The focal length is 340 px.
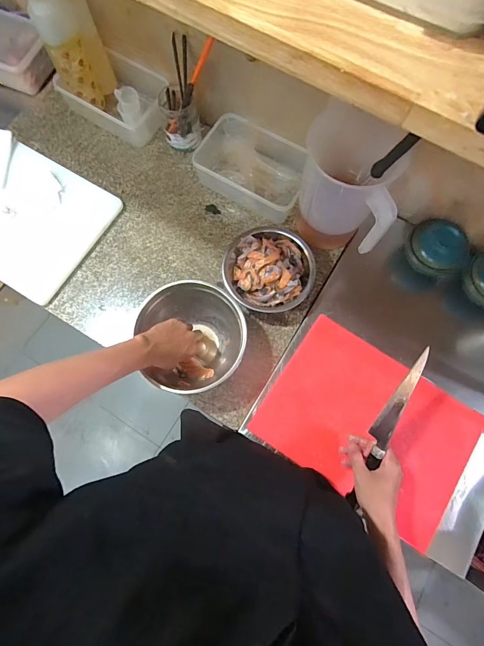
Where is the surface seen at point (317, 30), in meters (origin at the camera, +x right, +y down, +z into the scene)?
(0.049, -0.190, 0.219)

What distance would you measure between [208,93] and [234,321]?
57.1cm

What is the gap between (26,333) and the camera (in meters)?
1.726

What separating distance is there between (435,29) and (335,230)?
0.475 meters

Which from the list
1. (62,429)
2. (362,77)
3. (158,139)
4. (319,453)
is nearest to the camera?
(362,77)

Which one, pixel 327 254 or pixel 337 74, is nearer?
pixel 337 74

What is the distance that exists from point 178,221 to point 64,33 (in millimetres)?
440

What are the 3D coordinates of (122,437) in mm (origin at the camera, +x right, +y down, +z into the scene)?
(-557, 533, 1571)

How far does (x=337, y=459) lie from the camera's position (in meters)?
0.634

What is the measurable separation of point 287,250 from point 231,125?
1.089 ft

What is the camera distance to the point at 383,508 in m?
0.507

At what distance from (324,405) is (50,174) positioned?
0.828m

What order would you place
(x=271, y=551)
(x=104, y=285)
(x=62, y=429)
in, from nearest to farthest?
(x=271, y=551), (x=104, y=285), (x=62, y=429)

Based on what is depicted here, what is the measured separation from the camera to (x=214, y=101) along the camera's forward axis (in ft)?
2.681

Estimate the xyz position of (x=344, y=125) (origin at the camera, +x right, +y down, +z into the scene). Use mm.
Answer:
(205, -394, 673)

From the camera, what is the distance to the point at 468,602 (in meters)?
1.388

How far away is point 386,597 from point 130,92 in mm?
985

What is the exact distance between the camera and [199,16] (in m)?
0.231

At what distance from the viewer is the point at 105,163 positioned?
2.816ft

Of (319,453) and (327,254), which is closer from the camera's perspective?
(319,453)

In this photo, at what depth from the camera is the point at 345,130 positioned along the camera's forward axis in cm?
67.8

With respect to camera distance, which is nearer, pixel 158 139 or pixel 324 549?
pixel 324 549

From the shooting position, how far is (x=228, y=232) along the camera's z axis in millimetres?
799
